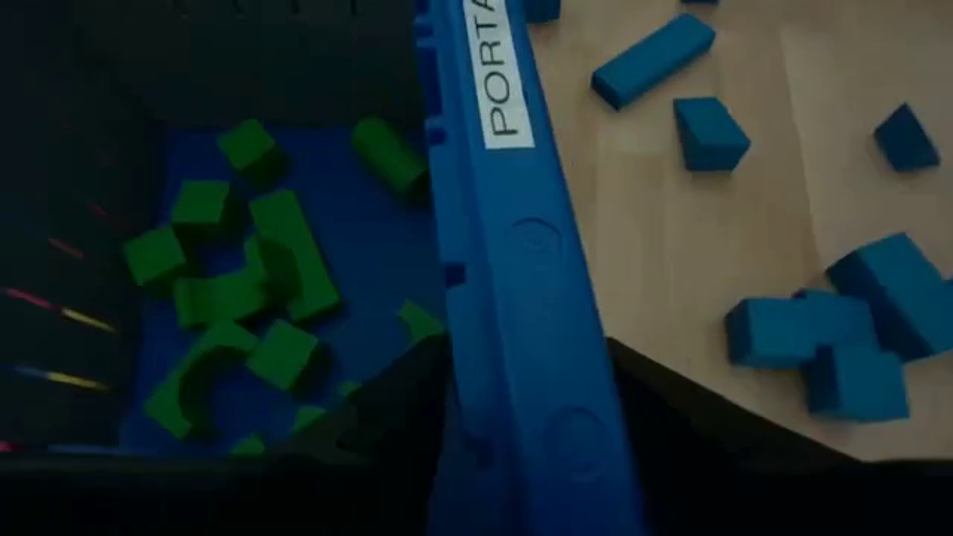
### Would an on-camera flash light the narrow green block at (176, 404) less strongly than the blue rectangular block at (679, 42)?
no

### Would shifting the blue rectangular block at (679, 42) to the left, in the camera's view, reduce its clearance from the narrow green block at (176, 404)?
yes

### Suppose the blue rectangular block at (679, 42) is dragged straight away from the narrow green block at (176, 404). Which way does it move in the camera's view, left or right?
right

